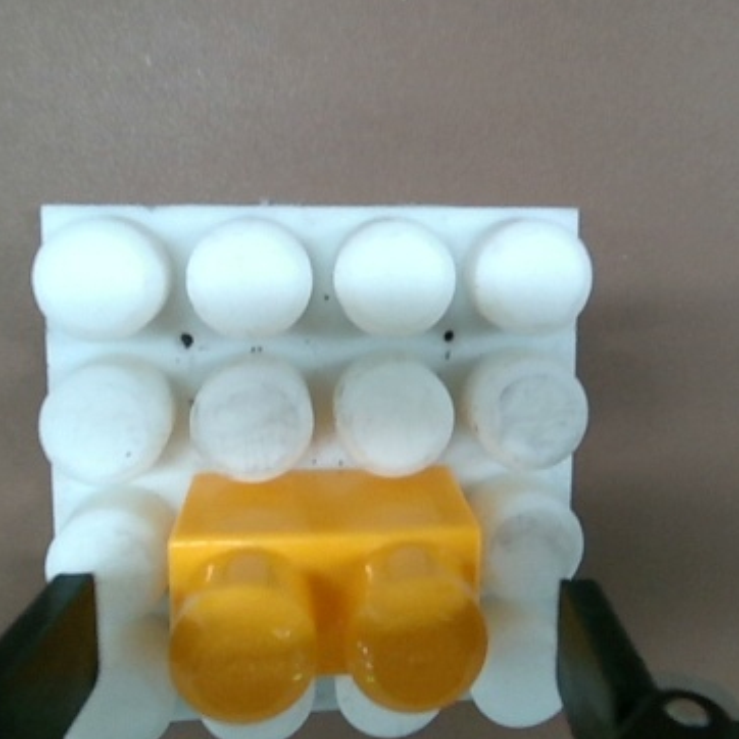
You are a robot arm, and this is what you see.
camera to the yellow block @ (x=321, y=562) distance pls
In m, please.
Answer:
~0.158 meters.
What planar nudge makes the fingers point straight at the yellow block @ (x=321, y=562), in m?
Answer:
Left: 0.001 meters; up: 0.009 meters.
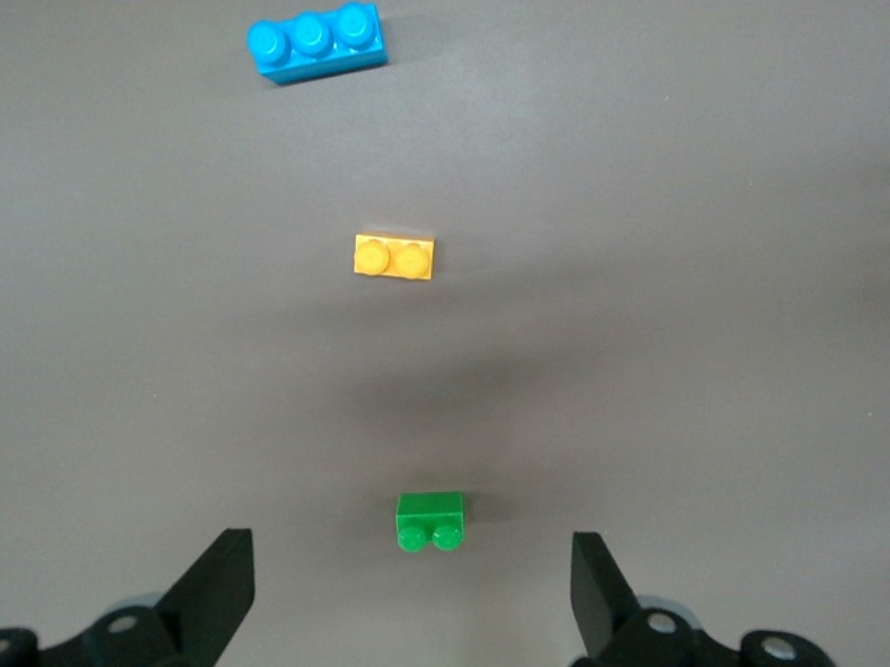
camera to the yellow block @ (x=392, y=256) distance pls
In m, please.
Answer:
~0.436 meters.
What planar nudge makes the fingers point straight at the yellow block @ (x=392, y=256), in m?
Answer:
Left: 0.036 meters; up: 0.105 meters.
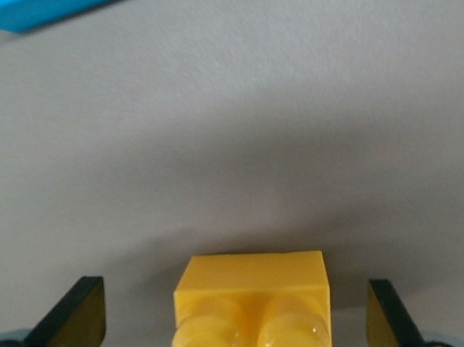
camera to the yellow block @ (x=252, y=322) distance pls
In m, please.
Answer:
~0.178 meters.
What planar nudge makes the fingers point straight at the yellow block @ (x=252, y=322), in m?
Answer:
Right: 0.005 meters; down: 0.020 meters.
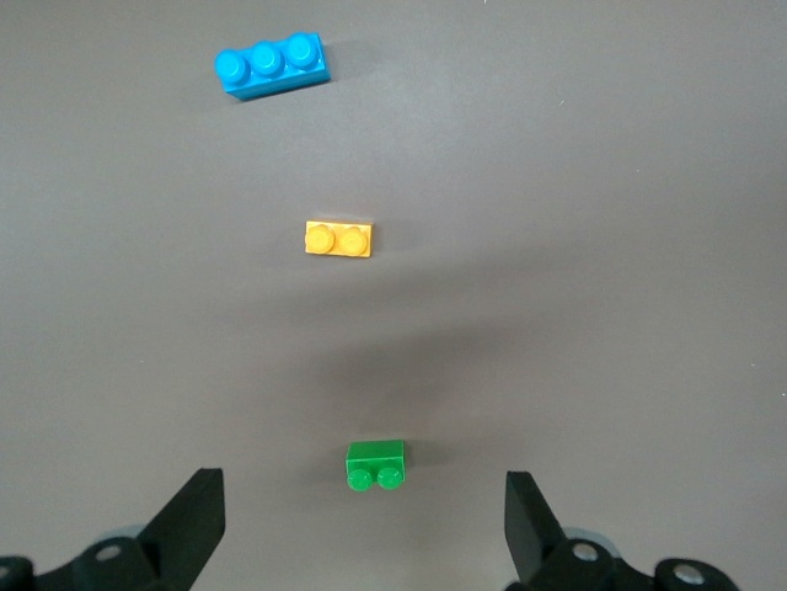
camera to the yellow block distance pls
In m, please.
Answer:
~0.460 meters.
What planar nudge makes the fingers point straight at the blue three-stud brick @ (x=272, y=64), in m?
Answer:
Left: 0.098 meters; up: 0.243 meters.
